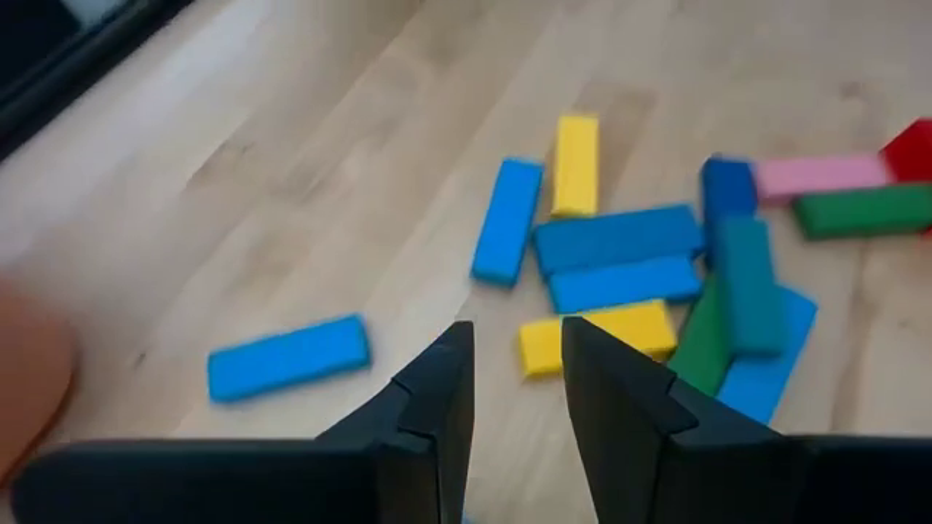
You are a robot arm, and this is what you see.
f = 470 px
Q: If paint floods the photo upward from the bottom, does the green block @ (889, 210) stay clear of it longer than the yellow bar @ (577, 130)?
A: No
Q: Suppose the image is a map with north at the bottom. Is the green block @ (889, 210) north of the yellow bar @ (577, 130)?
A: Yes
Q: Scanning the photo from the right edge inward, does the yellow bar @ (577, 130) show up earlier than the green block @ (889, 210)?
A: No
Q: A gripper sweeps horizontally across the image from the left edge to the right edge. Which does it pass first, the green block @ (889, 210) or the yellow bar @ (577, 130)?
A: The yellow bar
